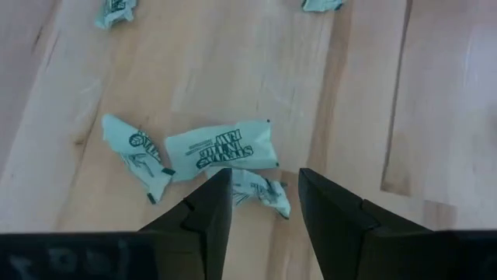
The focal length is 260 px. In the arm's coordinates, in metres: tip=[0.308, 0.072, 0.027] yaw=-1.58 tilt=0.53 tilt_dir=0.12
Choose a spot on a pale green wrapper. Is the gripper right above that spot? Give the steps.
Pale green wrapper: pixel (252, 187)
Spot straight below the gripper: (270, 181)
Error right in the image ≈ -0.009 m
Error up in the image ≈ -0.002 m
Image right, in the arm's axes = (cos(yaw), sin(yaw)) = (cos(-1.58), sin(-1.58)) = (-0.009, -1.000)
Image up, in the arm's axes = (-sin(yaw), cos(yaw)) = (1.000, -0.009)
Move = error right * image right + error up * image up = -0.009 * (-0.009, -1.000) + (-0.002) * (1.000, -0.009) = (-0.002, 0.009) m
Target = tip + move = (0.308, 0.072) + (-0.002, 0.009) = (0.306, 0.081) m
Length of the move = sqrt((-0.002)^2 + 0.009^2) = 0.009 m
Lined up (within 0.02 m)? 0.009 < 0.02, so yes
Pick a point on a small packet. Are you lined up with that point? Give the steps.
Small packet: pixel (130, 142)
Spot straight below the gripper: (270, 181)
Error right in the image ≈ -0.079 m
Error up in the image ≈ 0.022 m
Image right, in the arm's axes = (cos(yaw), sin(yaw)) = (cos(-1.58), sin(-1.58)) = (-0.009, -1.000)
Image up, in the arm's axes = (-sin(yaw), cos(yaw)) = (1.000, -0.009)
Move = error right * image right + error up * image up = -0.079 * (-0.009, -1.000) + 0.022 * (1.000, -0.009) = (0.023, 0.079) m
Target = tip + move = (0.308, 0.072) + (0.023, 0.079) = (0.331, 0.151) m
Length of the move = sqrt(0.023^2 + 0.079^2) = 0.082 m
Lined up (within 0.02 m)? 0.082 >= 0.02, so no
